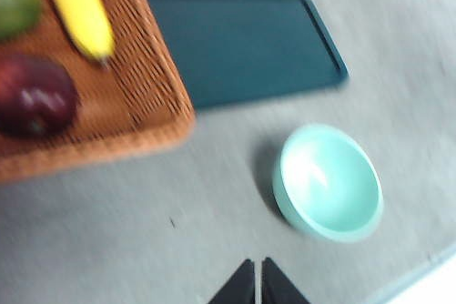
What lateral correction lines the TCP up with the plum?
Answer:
It comes to 6.5 in left.
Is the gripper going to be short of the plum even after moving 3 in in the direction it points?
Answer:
Yes
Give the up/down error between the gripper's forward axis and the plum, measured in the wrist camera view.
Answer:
That's 0.6 in up, gripper frame.
